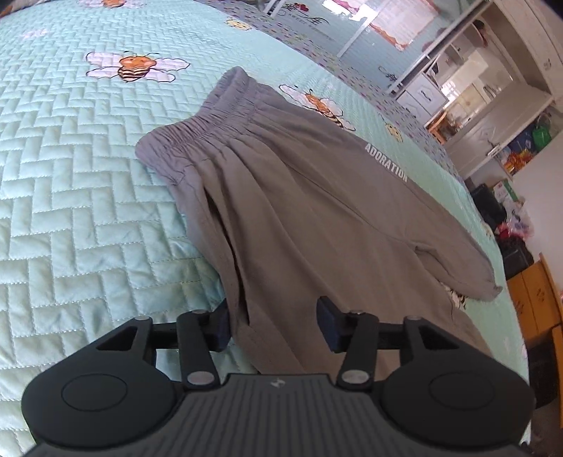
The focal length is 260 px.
**Question:** Which one is farther, camera-wise: the grey elastic-waisted trousers at pixel (x=299, y=211) or the mint quilted bedspread at pixel (x=70, y=211)? Answer in JSON.
**Answer:** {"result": "grey elastic-waisted trousers"}

**Question:** Camera-to-spot at (x=290, y=22) range (mm)? Roughly is fine. Answer in JSON.
**Answer:** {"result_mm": 1665}

**Question:** Relative to the camera, is the spot at (x=112, y=262) farther off than the spot at (x=211, y=169)? Answer in JSON.
**Answer:** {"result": false}

**Question:** Find the difference in distance from the camera, the spot at (x=63, y=148) versus the spot at (x=164, y=361). I need it in mm. Roughly is fine. Answer in JSON.
**Answer:** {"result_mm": 29}

**Question:** What's the range from the camera to the spot at (x=167, y=351) (mm)? Roughly is fine. Answer in JSON.
**Answer:** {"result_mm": 116}

**Question:** How long would a straight line from the mint quilted bedspread at pixel (x=70, y=211) to the spot at (x=164, y=361) be (mm)? Roughly is fine. Answer in JSON.
**Answer:** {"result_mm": 109}

**Question:** Tell me how far it is between the spot at (x=290, y=22) and the spot at (x=167, y=351). I need it in mm. Roughly is fine. Answer in JSON.
**Answer:** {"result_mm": 2462}

